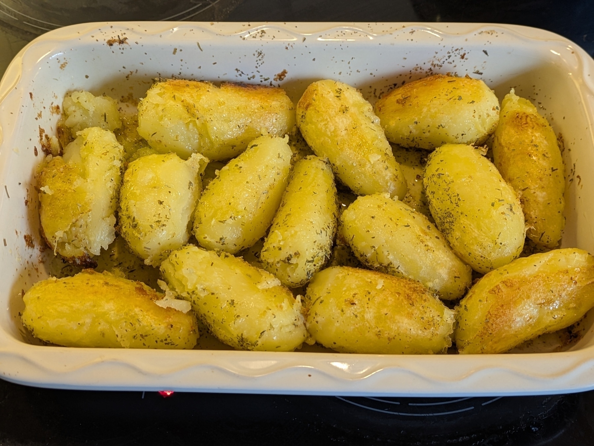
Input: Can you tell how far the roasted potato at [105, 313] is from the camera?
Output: 26.9cm.
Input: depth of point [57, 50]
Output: 33.0cm.
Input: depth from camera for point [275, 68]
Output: 34.7cm.
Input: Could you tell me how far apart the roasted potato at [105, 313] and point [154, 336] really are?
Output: 2.5cm.
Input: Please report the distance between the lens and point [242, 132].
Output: 32.5cm.
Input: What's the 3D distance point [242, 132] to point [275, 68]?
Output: 5.1cm.
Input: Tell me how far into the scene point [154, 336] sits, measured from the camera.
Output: 27.0cm.
